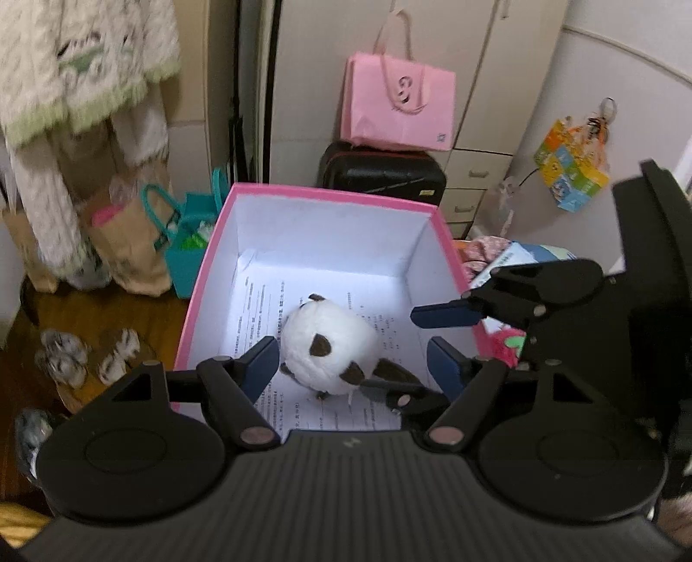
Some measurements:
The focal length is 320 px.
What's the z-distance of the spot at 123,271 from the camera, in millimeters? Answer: 775mm
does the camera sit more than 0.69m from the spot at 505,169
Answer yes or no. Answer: yes
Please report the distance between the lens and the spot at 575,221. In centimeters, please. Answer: 93.4cm
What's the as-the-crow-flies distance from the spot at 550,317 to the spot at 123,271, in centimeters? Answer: 99.1cm
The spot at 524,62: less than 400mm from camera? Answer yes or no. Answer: no
